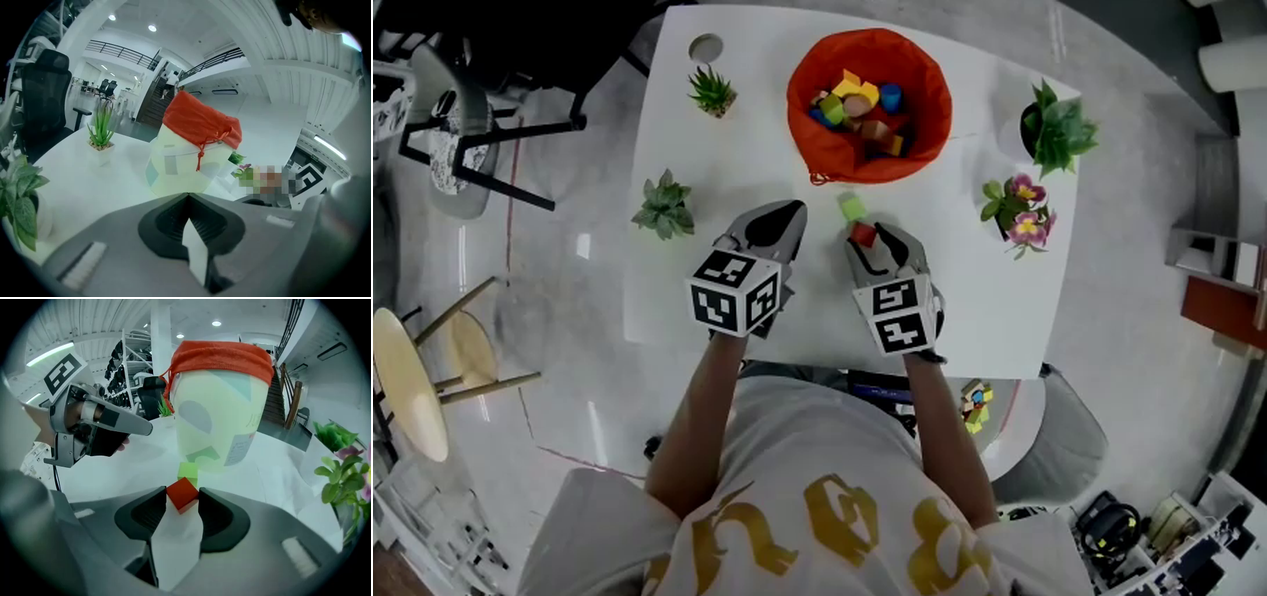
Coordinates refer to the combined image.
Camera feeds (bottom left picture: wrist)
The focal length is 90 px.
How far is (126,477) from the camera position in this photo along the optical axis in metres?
0.154

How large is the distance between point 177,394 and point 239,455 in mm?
142

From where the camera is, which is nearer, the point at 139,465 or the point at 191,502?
the point at 191,502

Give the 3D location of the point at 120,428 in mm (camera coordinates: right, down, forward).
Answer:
(-86, -22, 102)

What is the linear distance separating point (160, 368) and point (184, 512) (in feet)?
5.207

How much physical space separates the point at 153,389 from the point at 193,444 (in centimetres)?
133.7

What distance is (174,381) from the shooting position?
0.112m

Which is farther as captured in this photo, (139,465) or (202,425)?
(139,465)

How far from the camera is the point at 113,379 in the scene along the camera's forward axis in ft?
4.101

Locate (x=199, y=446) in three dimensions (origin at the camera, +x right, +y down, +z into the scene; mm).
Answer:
(24, 3, 137)

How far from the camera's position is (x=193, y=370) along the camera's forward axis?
0.084 meters

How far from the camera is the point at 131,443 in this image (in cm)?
25.5

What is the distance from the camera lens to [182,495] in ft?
0.338

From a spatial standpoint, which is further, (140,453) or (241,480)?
(140,453)

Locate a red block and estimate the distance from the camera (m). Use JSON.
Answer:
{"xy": [181, 494], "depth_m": 0.104}

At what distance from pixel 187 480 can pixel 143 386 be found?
1403 millimetres

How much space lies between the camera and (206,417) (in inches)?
4.23

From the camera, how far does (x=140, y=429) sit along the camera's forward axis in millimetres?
122
